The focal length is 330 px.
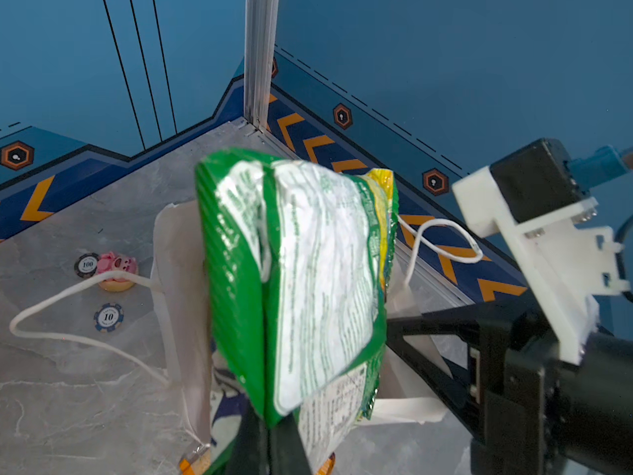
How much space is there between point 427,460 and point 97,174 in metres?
0.652

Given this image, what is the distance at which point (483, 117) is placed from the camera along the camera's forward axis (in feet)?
1.545

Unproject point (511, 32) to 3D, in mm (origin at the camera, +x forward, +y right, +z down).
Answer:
(404, 217, -218)

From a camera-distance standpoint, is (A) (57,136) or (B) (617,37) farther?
(A) (57,136)

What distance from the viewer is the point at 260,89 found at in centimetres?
70.6

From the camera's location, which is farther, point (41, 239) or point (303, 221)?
point (41, 239)

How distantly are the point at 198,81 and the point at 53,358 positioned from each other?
0.493 m

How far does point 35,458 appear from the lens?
34.9 cm

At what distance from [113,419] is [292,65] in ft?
2.013

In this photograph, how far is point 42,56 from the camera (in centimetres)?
38.4

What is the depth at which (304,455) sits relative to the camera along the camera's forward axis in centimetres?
7.3

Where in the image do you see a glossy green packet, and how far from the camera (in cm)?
(299, 279), 7.8 cm

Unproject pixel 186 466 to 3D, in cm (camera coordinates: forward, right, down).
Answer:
(37.8, -15.2, 24.7)

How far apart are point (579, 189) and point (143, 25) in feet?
1.829

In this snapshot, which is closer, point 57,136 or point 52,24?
point 52,24

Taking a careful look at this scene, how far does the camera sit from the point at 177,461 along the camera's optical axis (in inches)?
15.06

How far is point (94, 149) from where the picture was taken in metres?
0.519

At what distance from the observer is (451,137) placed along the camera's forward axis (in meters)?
0.514
